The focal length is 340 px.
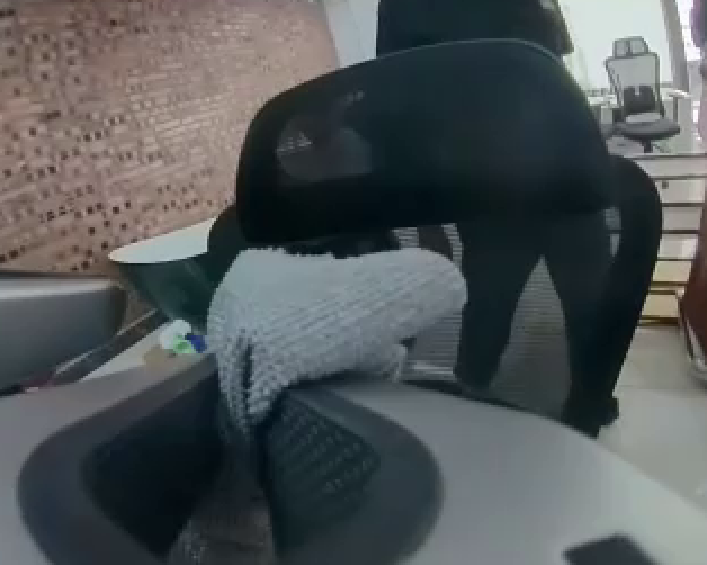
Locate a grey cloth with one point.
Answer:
[320, 311]

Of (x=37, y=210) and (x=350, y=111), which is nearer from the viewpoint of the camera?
(x=350, y=111)

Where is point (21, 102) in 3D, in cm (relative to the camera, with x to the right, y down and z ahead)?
(-161.3, -82.1, 97.7)

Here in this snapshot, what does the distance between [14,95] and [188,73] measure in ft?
3.96

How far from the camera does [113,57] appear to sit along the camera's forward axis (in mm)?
1348

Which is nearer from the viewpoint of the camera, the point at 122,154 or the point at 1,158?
the point at 1,158

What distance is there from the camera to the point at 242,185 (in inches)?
12.28

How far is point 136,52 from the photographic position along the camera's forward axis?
1.47 m

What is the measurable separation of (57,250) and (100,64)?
1142 mm

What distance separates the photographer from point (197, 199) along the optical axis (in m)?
2.13

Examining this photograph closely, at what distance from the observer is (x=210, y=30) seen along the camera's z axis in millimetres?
1922

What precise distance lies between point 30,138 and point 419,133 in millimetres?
1912

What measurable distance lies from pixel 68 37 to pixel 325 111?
2046mm

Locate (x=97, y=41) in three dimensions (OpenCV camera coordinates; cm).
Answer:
(-141.2, -134.9, 123.0)

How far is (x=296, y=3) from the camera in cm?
276.9

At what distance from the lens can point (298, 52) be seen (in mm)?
2887

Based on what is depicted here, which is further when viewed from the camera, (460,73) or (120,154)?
(120,154)

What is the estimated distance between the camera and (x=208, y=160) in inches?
84.96
